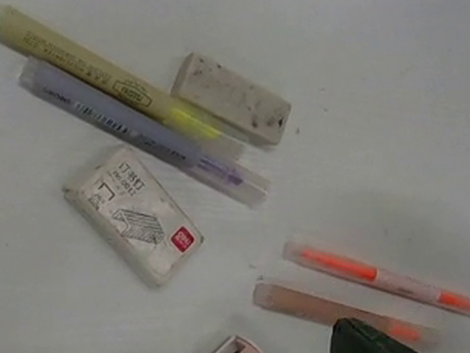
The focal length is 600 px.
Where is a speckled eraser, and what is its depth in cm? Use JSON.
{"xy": [244, 104], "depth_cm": 26.2}
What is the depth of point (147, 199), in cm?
24.3
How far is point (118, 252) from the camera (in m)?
0.255
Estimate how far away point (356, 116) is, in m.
0.300
